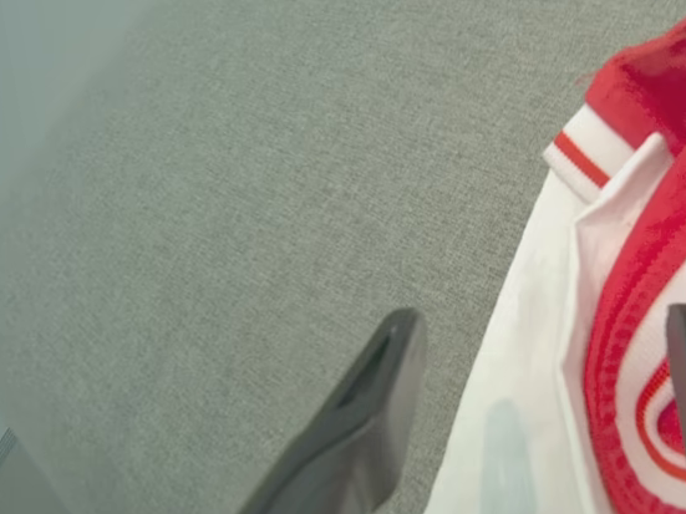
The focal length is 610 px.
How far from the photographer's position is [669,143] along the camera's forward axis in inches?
4.62

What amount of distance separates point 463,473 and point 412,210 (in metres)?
0.112

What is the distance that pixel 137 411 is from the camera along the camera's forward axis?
0.284 metres

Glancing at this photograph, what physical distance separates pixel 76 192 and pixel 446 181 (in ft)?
0.821

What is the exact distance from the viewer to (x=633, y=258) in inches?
4.53

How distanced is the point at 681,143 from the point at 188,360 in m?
0.214

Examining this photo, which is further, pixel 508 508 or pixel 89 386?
pixel 89 386

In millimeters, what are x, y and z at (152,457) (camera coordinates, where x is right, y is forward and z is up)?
(-72, 269, -79)

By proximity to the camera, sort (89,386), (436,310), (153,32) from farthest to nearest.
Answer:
(153,32) → (89,386) → (436,310)

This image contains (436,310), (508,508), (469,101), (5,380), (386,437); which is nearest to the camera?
(386,437)

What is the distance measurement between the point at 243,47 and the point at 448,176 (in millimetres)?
178

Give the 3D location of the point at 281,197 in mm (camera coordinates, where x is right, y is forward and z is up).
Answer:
(-24, 276, 25)

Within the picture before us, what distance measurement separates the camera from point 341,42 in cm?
30.1

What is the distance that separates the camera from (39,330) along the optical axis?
360 millimetres

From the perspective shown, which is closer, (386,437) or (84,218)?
(386,437)

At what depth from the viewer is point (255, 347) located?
9.85 inches

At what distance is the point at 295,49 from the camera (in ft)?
1.059

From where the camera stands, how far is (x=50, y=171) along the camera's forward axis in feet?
1.421

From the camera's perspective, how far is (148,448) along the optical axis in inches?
10.70

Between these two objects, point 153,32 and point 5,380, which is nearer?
point 5,380

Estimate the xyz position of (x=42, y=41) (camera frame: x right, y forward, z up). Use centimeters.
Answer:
(-28.3, 70.0, 21.0)

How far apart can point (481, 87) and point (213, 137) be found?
0.148 m
